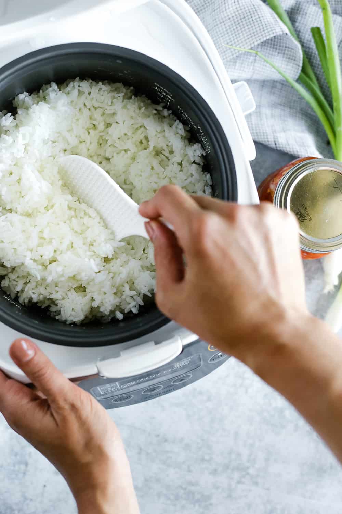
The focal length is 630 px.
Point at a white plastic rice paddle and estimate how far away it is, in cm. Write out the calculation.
Position in the image: (103, 196)
Endpoints: (63, 157), (147, 237)
Apparent size = √((147 − 63)² + (237 − 157)²) = 116 px
True size ≈ 11.6 cm
Depth = focal length × true size / apparent size = 630 × 11.6 / 116 = 63.0 cm
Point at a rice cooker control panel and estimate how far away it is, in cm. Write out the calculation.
Position in the image: (157, 378)
Endpoints: (96, 398), (226, 354)
Apparent size = √((226 − 96)² + (398 − 354)²) = 137 px
True size ≈ 13.9 cm
Depth = focal length × true size / apparent size = 630 × 13.9 / 137 = 63.9 cm
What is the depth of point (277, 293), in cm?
47.4
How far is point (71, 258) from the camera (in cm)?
62.8
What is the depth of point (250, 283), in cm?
47.1
